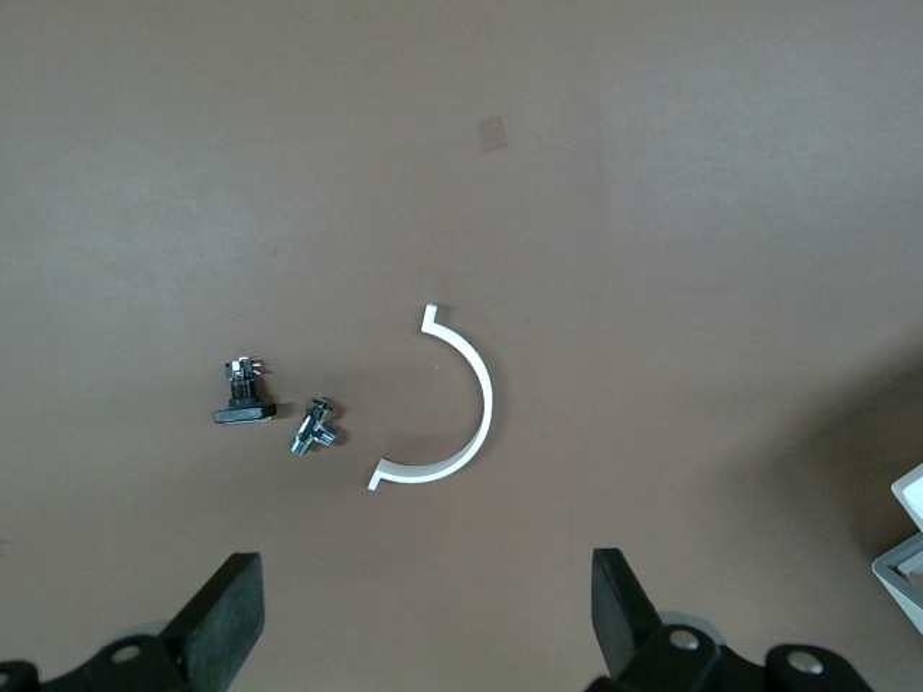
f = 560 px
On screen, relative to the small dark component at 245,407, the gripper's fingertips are lower.
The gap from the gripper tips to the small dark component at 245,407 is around 44 cm.
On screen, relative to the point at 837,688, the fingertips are higher.
